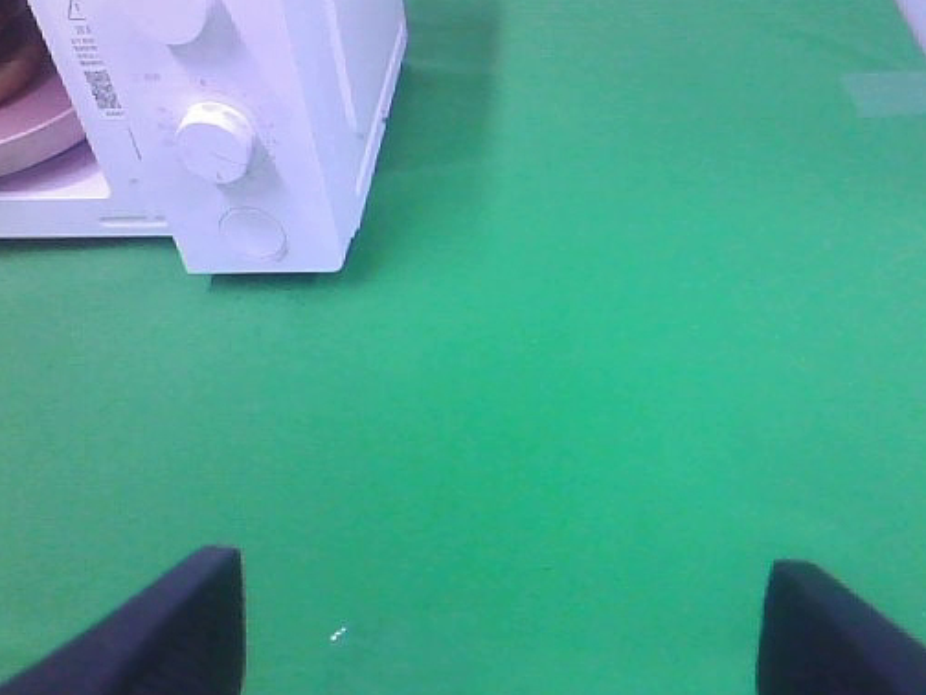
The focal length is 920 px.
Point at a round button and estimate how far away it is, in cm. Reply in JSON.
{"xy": [169, 6], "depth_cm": 40.5}
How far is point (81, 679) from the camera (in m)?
0.082
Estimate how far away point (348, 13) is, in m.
0.533
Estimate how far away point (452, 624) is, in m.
0.388
